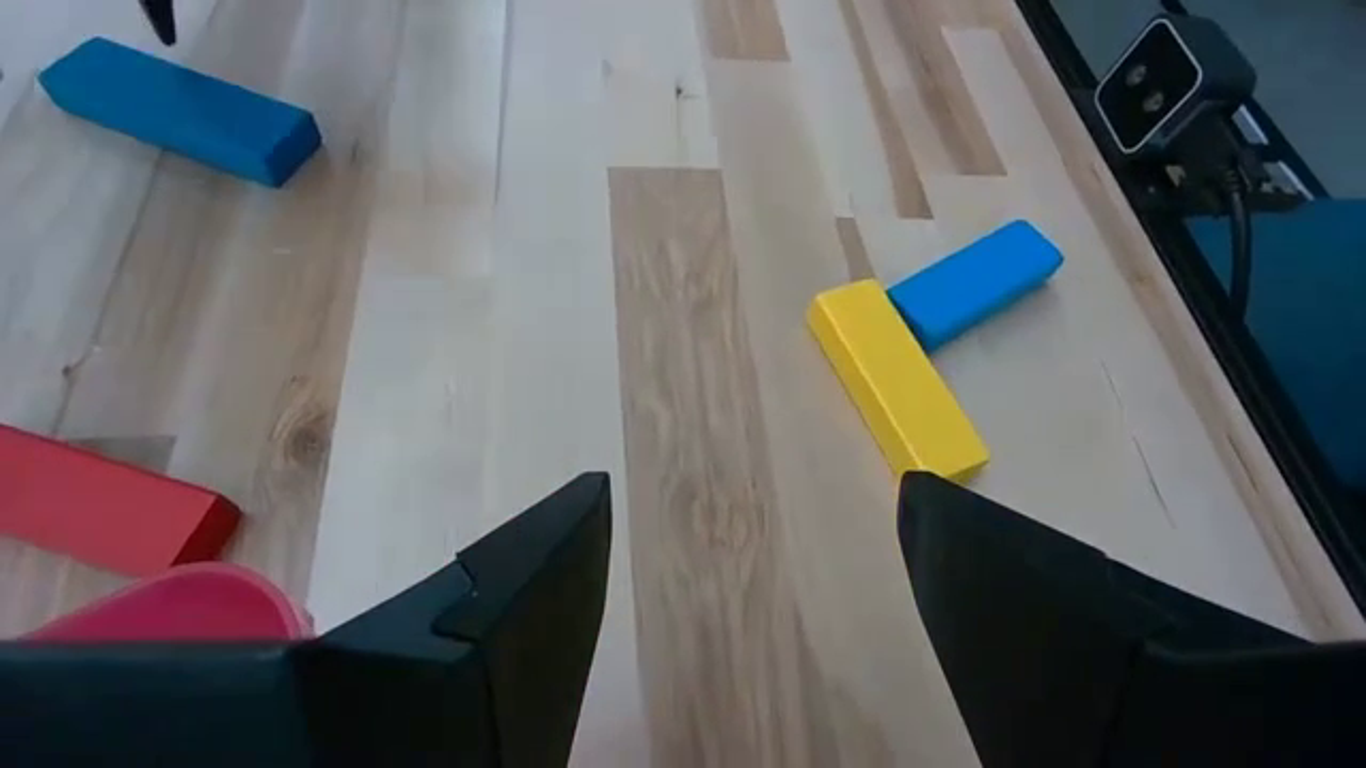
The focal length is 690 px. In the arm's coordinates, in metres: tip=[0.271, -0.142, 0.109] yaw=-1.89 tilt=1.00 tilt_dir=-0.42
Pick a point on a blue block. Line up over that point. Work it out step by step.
Blue block: at (159, 103)
Spot straight below the gripper: (676, 672)
Error right in the image: about -0.192 m
Error up in the image: about 0.178 m
Image right, in the arm's axes = (cos(yaw), sin(yaw)) = (cos(-1.89), sin(-1.89)) = (-0.314, -0.949)
Image up, in the arm's axes = (-sin(yaw), cos(yaw)) = (0.949, -0.314)
Move = error right * image right + error up * image up = -0.192 * (-0.314, -0.949) + 0.178 * (0.949, -0.314) = (0.229, 0.126) m
Goal = tip + move = (0.271, -0.142) + (0.229, 0.126) = (0.500, -0.016) m
Length of the move = sqrt(0.229^2 + 0.126^2) = 0.261 m
Lined up already (within 0.02 m)? 0.261 >= 0.02, so no
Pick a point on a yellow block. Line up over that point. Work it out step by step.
Yellow block: at (899, 391)
Spot straight below the gripper: (676, 672)
Error right in the image: about 0.068 m
Error up in the image: about 0.081 m
Image right, in the arm's axes = (cos(yaw), sin(yaw)) = (cos(-1.89), sin(-1.89)) = (-0.314, -0.949)
Image up, in the arm's axes = (-sin(yaw), cos(yaw)) = (0.949, -0.314)
Move = error right * image right + error up * image up = 0.068 * (-0.314, -0.949) + 0.081 * (0.949, -0.314) = (0.056, -0.090) m
Goal = tip + move = (0.271, -0.142) + (0.056, -0.090) = (0.327, -0.232) m
Length of the move = sqrt(0.056^2 + (-0.090)^2) = 0.106 m
Lined up already (within 0.02 m)? 0.106 >= 0.02, so no
